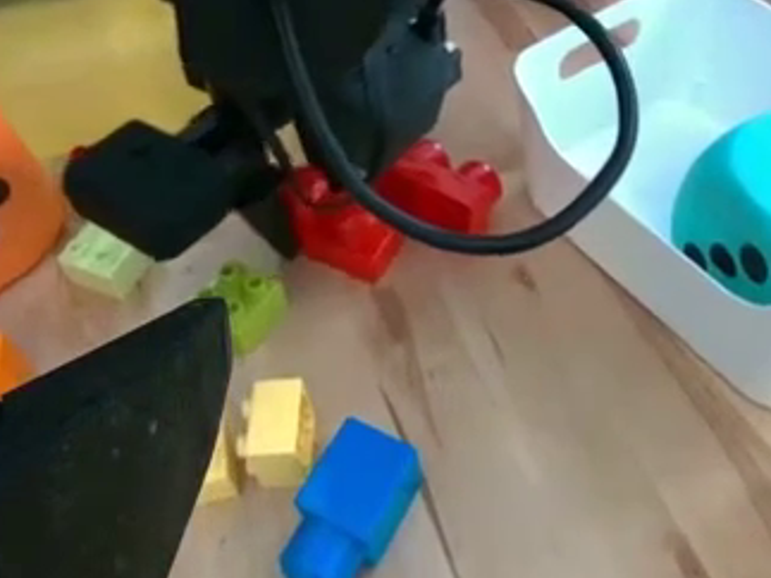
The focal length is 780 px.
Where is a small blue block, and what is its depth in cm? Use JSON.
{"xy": [361, 483], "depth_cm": 28.3}
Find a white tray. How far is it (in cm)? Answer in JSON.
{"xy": [729, 63], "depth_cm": 43.4}
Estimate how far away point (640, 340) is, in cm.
35.6
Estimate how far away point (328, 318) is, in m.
0.37
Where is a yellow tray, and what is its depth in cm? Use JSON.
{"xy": [27, 15], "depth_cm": 54.1}
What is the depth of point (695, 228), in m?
0.34
